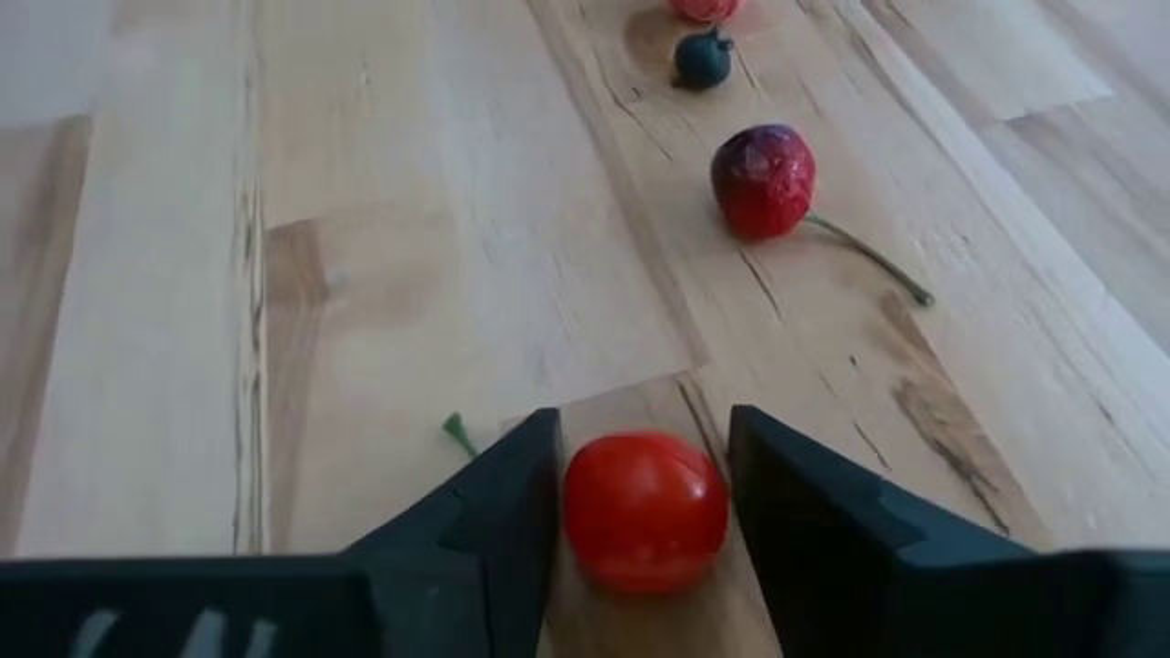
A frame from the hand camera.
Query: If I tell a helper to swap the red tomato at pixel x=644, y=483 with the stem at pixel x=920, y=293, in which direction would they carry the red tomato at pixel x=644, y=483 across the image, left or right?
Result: Right.
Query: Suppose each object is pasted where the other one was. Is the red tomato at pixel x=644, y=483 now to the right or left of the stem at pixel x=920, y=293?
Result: Right.
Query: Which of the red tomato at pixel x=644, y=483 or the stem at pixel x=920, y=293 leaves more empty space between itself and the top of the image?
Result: The red tomato.
